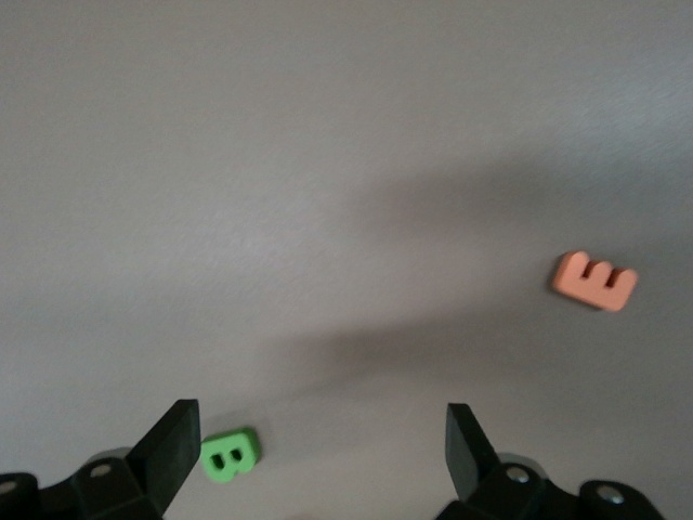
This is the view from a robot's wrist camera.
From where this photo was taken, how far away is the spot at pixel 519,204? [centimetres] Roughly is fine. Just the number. 20
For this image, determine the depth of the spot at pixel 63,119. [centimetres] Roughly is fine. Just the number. 22
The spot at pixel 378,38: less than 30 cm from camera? Yes.
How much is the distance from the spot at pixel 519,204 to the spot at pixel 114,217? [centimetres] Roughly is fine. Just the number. 21
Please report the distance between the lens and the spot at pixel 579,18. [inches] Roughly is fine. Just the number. 7
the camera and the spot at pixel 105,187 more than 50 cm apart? No.
